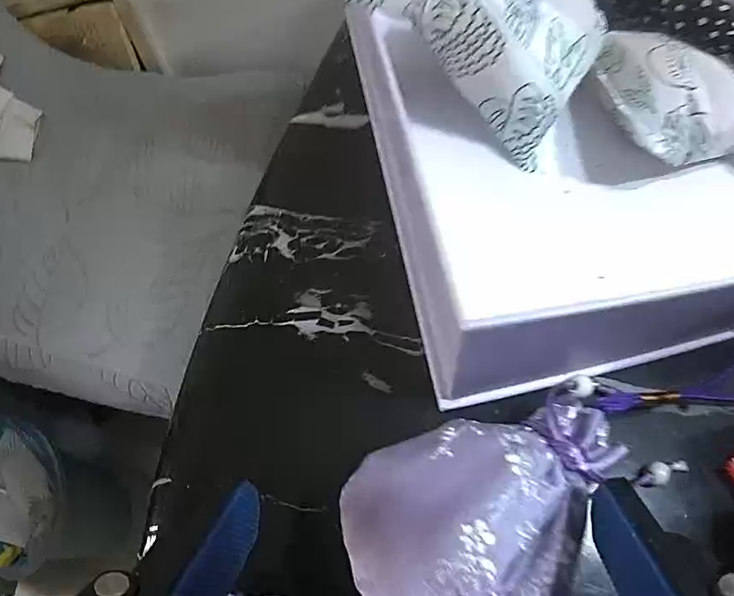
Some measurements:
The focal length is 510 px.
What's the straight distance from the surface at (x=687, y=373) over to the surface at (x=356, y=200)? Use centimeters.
Estimated: 13.6 cm.

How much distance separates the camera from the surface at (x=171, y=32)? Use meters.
Roughly 0.657 m from the viewpoint.

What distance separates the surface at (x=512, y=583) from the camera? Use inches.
3.8 in from the camera.

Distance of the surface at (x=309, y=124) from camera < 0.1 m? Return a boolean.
False

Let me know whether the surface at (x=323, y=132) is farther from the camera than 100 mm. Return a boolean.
True

